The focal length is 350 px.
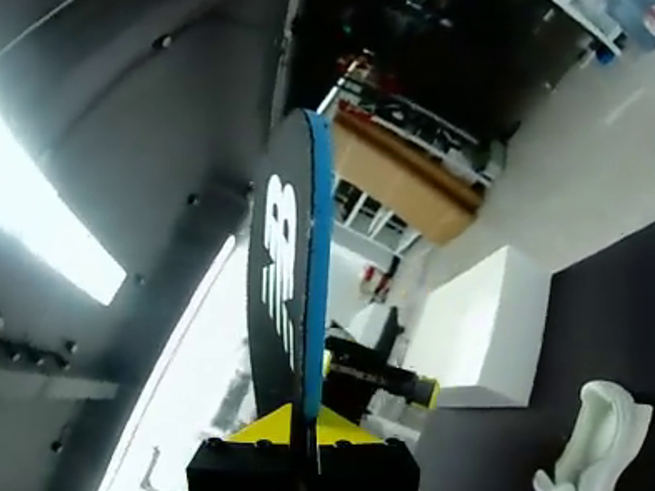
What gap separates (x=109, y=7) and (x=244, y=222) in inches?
156.16

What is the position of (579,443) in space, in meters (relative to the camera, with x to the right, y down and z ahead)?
(0.334, 0.242, 0.315)

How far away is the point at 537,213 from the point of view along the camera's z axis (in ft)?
7.370

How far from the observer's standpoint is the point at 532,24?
2551 mm

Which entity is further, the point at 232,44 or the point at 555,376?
the point at 232,44

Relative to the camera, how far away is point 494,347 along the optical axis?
1.863 feet

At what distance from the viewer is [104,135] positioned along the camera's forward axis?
255.7cm

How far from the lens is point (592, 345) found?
0.464 m

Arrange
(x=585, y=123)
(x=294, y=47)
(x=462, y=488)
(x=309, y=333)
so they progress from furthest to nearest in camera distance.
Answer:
1. (x=294, y=47)
2. (x=585, y=123)
3. (x=462, y=488)
4. (x=309, y=333)

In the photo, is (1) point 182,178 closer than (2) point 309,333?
No

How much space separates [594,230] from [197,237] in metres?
5.010

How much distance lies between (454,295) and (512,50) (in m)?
3.470

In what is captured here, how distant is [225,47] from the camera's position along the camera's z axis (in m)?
3.370

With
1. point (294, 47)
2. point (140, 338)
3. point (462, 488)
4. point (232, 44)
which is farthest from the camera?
point (140, 338)

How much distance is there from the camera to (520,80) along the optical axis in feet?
10.382

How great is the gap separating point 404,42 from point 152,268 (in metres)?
4.606

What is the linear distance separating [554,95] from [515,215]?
4.339ft

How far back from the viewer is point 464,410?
0.740 metres

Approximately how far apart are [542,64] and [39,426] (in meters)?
7.167

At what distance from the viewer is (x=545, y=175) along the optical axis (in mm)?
2317

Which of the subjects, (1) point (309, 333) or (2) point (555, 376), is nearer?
(1) point (309, 333)

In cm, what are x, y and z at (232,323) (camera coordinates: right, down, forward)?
(-134.7, 110.0, 479.4)

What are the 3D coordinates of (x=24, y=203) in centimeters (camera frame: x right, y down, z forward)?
(-129.9, -22.4, 110.4)
